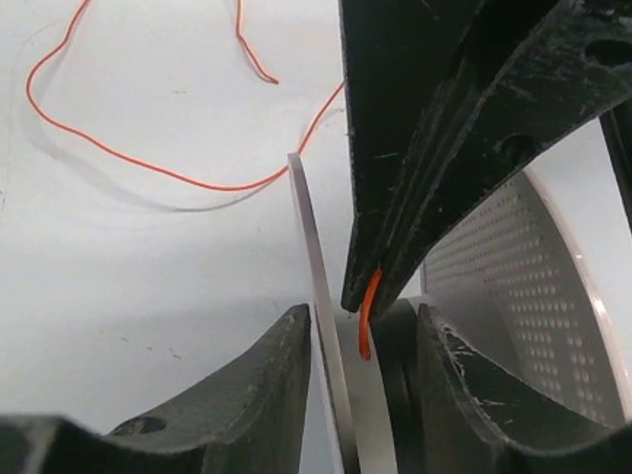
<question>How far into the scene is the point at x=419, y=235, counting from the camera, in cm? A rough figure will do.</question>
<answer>14</answer>
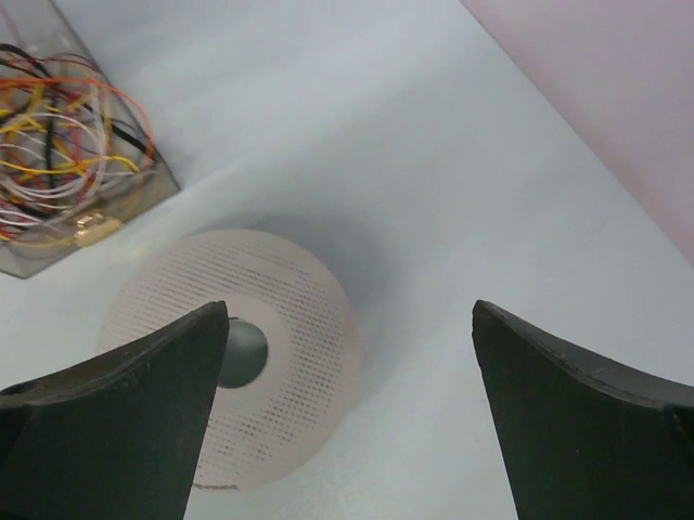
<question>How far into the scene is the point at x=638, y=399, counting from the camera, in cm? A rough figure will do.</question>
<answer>7</answer>
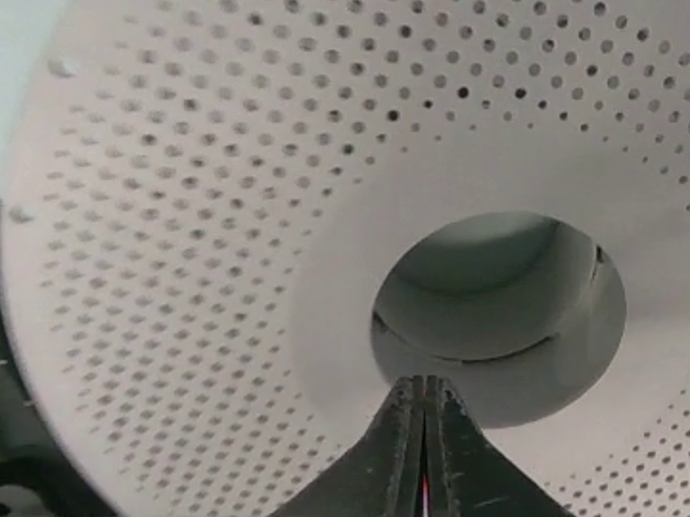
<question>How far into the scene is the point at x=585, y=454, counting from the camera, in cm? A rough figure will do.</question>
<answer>17</answer>
